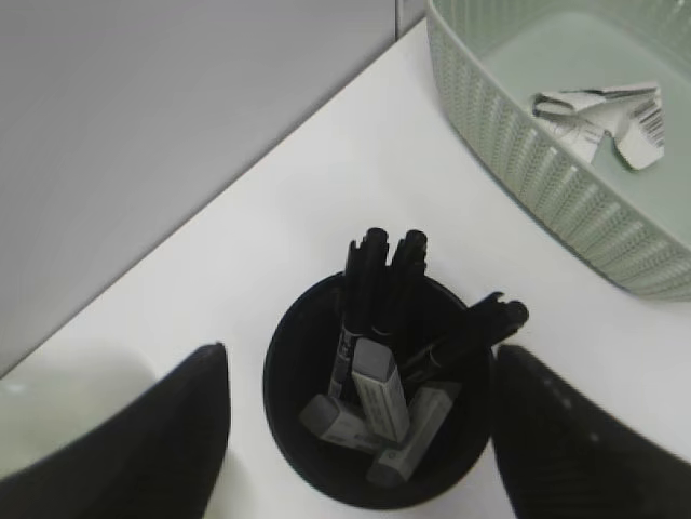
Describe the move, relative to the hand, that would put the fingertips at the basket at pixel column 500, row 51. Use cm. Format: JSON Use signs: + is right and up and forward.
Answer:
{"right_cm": 10, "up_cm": 6, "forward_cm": 27}
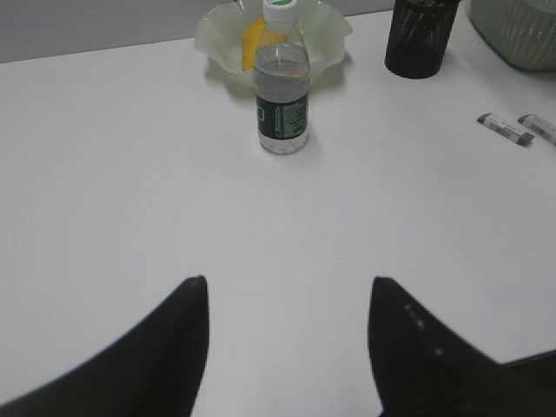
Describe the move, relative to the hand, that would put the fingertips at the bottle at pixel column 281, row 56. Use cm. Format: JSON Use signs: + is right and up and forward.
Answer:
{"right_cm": 0, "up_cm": 5, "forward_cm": 34}
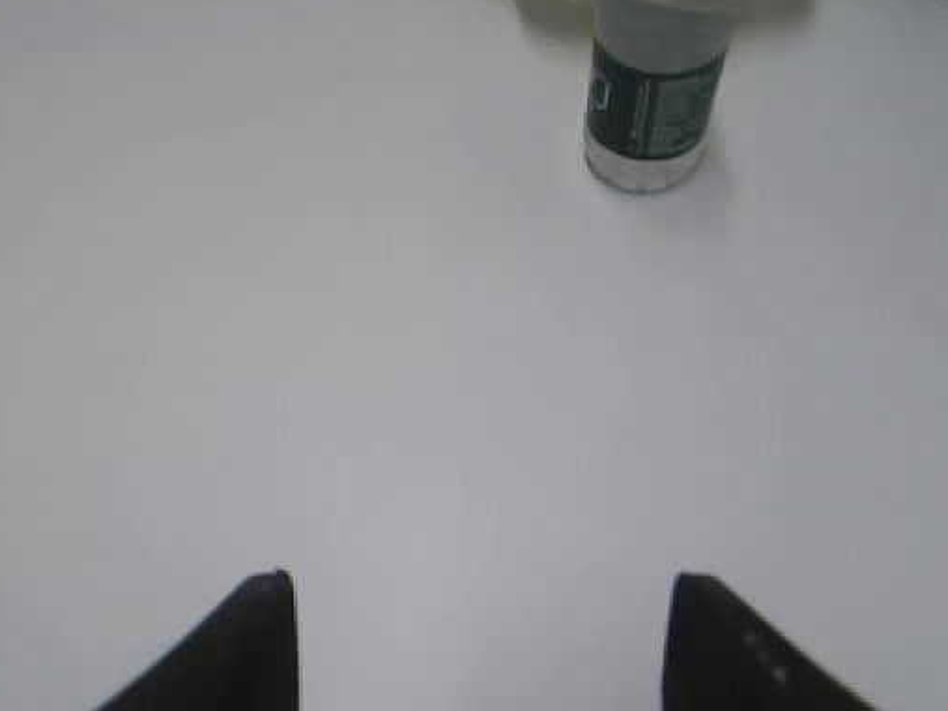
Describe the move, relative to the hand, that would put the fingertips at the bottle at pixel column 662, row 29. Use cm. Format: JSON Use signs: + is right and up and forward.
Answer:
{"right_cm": 8, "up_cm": 8, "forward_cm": 30}
